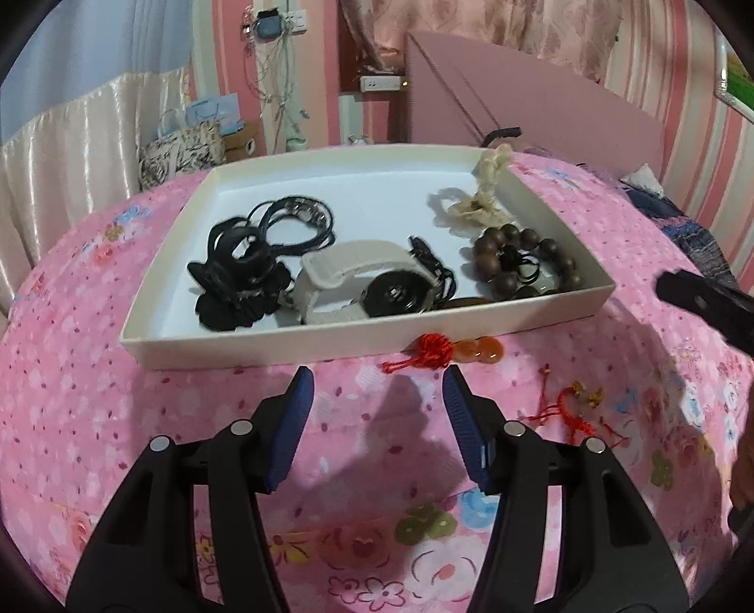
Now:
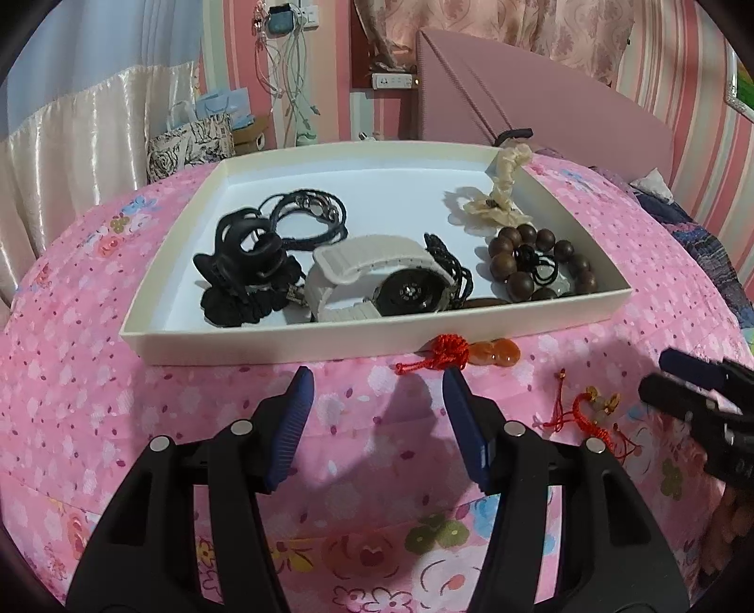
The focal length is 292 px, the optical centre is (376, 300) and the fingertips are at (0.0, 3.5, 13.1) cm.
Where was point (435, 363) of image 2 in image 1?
[421, 361]
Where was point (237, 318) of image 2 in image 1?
[231, 322]
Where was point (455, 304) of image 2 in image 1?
[439, 304]
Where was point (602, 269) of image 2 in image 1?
[586, 266]
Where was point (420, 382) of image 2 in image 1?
[407, 380]
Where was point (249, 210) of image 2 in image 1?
[239, 219]
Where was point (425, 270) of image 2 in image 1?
[408, 272]
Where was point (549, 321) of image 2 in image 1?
[532, 318]
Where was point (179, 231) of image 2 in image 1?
[173, 239]
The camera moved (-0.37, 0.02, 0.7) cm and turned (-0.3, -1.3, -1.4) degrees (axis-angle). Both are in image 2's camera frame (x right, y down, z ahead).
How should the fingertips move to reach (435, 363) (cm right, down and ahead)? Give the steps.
Match in image 1: (421, 361)
Lens distortion: small
Without the rotation = (421, 361) rotated by (0.3, 1.3, 1.4) degrees = (426, 361)
Disparity in x = 426 - 435 = -9 px, too small to triangulate
Estimated depth ≈ 14.1 cm
Right of the camera ≈ 3.0 cm
Down from the camera ≈ 3.1 cm
From the fingertips = (right, down, depth) - fingertips = (3.0, 3.1, 14.1) - (0.0, 3.5, 13.1) = (3.0, -0.4, 1.0) cm
Between the fingers? maybe
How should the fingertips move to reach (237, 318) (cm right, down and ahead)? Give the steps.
Match in image 1: (231, 322)
Lens distortion: small
Without the rotation = (231, 322) rotated by (0.3, 1.3, 1.4) degrees = (239, 317)
Disparity in x = 239 - 237 = 2 px, too small to triangulate
Estimated depth ≈ 15.4 cm
Right of the camera ≈ -8.0 cm
Down from the camera ≈ 1.0 cm
From the fingertips = (right, down, depth) - fingertips = (-8.0, 1.0, 15.4) - (0.0, 3.5, 13.1) = (-8.0, -2.5, 2.3) cm
Between the fingers? no
